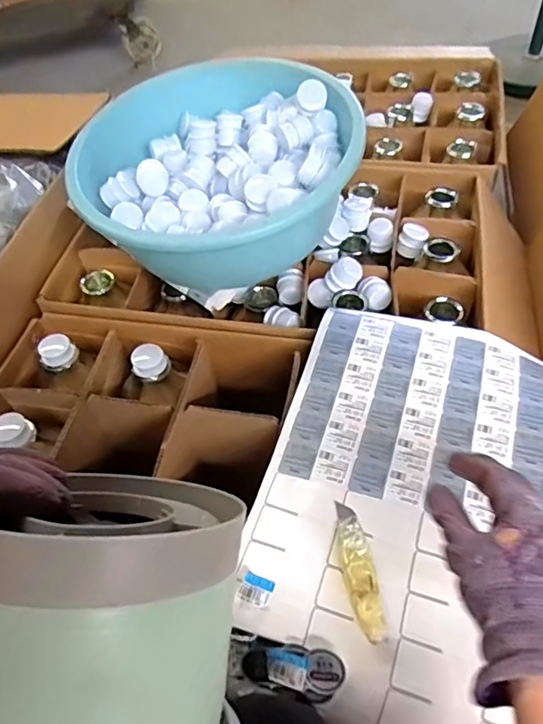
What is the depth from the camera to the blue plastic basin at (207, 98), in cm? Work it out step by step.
Edges: (65, 162), (360, 160)
Physical size across the line of sight ≈ 39.5 cm
Apparent size = sqrt((360 - 65)^2 + (162 - 160)^2) = 295 px
Focal length ≈ 540 px
Depth = focal length * physical size / apparent size = 540 * 39.5 / 295 = 72.3 cm
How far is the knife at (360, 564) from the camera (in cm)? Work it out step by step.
Edges: (338, 501), (377, 644)
Physical size across the line of sight ≈ 12.9 cm
Apparent size = sqrt((377 - 338)^2 + (644 - 501)^2) = 148 px
Depth = focal length * physical size / apparent size = 540 * 12.9 / 148 = 47.1 cm
